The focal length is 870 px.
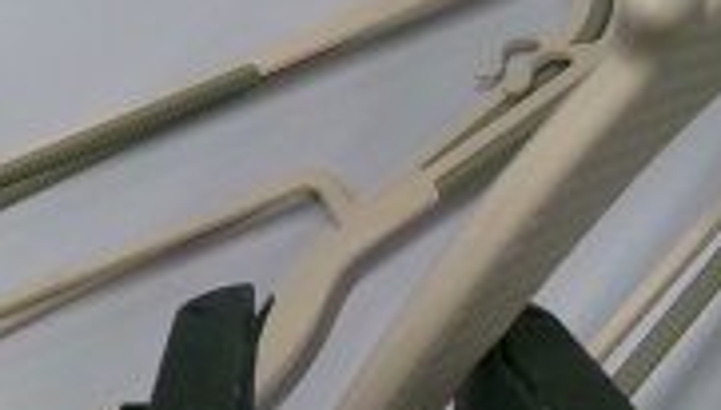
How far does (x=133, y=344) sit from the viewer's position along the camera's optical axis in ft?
0.767

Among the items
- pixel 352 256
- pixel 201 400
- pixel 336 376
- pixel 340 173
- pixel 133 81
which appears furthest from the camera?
pixel 133 81

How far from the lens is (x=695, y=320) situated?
22.7 cm

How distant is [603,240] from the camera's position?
9.70 inches

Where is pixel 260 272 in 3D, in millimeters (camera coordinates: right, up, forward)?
(-29, -20, 247)

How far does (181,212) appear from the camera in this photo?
265 millimetres

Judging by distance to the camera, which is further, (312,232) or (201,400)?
(312,232)

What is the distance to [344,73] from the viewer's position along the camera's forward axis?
29.9cm

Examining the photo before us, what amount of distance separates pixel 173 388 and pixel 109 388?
0.507ft

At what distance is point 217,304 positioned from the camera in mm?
104

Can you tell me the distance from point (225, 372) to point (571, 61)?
8.90 inches

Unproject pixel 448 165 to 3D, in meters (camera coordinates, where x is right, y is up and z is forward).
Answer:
(0.025, 0.011, 0.264)

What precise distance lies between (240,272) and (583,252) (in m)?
0.095

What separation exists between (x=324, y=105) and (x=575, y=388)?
217 mm

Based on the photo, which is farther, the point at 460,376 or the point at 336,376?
the point at 336,376

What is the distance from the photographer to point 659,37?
93 millimetres

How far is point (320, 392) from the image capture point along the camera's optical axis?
221 mm
